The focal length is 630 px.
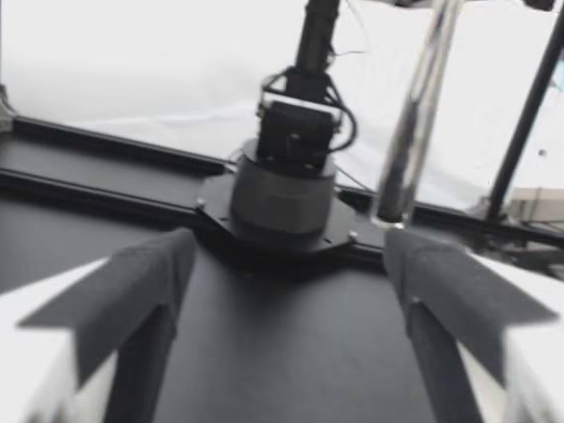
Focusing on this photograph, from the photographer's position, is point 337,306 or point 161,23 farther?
point 161,23

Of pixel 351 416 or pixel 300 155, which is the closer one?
pixel 351 416

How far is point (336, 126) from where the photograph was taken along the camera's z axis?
2.272 feet

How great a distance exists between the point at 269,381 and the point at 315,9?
0.375 m

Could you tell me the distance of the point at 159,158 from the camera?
2.926 feet

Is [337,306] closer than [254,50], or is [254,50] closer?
[337,306]

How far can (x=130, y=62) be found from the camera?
109.2 centimetres

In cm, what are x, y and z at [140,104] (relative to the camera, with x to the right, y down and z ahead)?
(-24.8, -18.8, 110.8)

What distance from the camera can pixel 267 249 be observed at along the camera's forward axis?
2.337 ft

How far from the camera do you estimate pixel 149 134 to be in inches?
39.49

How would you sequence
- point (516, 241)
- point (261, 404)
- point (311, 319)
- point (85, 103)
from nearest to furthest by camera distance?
point (261, 404) < point (311, 319) < point (516, 241) < point (85, 103)

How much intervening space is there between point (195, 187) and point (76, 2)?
0.434 meters

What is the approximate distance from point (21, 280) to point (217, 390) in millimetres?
226

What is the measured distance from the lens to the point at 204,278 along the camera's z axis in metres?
0.661

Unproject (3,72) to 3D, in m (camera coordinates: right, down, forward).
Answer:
(-0.453, -0.228, 1.037)

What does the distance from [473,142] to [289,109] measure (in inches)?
21.09

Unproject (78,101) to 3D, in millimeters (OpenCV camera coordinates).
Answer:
(-343, -186, 1069)

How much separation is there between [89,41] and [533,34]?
2.454 ft

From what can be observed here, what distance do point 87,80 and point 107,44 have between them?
0.231ft

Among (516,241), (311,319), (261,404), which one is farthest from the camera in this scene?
(516,241)

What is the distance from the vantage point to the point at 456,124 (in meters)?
1.103

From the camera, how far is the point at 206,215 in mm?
739

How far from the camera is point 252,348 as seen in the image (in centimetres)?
57.8
